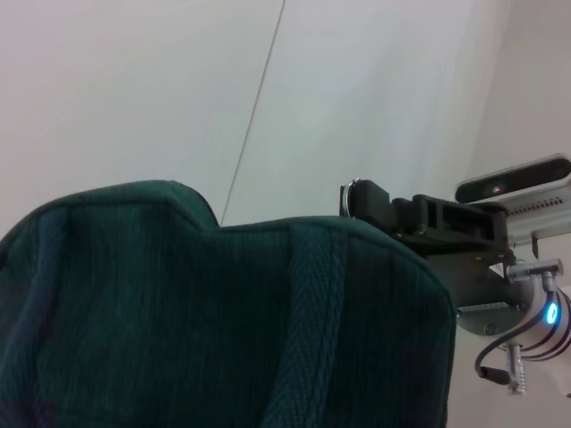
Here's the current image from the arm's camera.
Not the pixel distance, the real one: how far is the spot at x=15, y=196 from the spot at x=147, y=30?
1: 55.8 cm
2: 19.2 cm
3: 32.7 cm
2

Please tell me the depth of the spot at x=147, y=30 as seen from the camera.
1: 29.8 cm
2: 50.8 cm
2

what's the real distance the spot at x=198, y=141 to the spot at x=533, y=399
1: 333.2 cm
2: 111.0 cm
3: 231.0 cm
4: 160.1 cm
2

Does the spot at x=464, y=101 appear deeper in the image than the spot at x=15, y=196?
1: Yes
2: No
1

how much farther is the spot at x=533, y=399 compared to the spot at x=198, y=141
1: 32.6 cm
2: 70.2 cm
2

